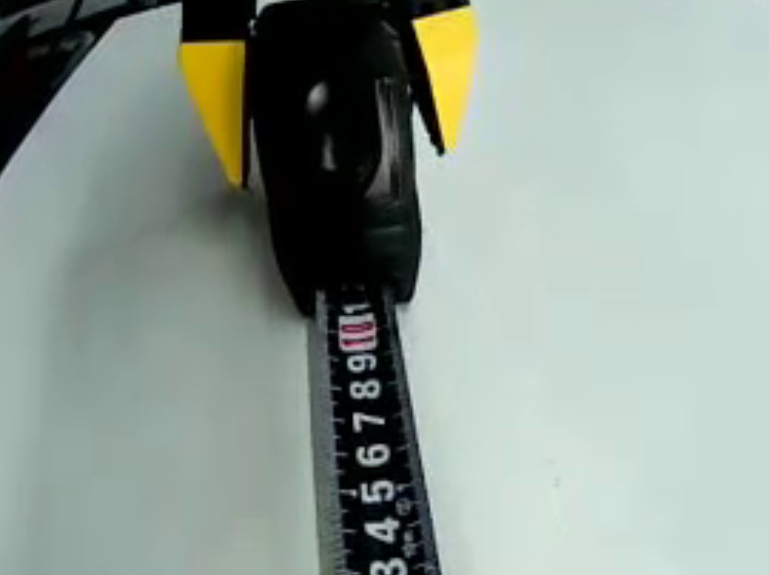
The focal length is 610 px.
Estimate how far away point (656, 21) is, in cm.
36.2
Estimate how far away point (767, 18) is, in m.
0.396
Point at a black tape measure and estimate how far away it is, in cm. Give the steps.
Position in the image: (374, 491)
Edges: (321, 511), (425, 494)
Apparent span = √((425 - 321)² + (511 - 494)²) = 105 px
True span ≈ 2.4 cm
Depth = focal length × true span / apparent span = 610 × 2.4 / 105 = 13.9 cm
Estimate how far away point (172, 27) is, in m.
0.399
